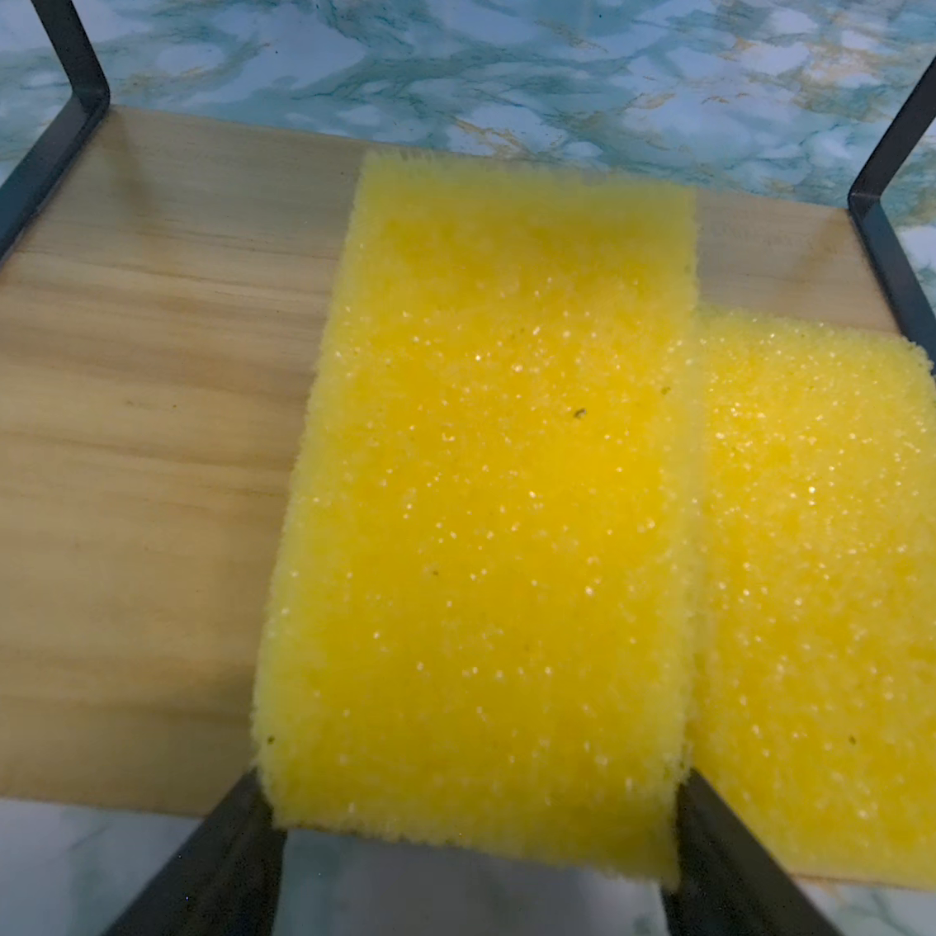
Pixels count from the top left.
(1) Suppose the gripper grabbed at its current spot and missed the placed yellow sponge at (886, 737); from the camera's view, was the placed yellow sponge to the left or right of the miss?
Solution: right
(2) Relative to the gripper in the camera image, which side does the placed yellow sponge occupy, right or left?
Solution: right
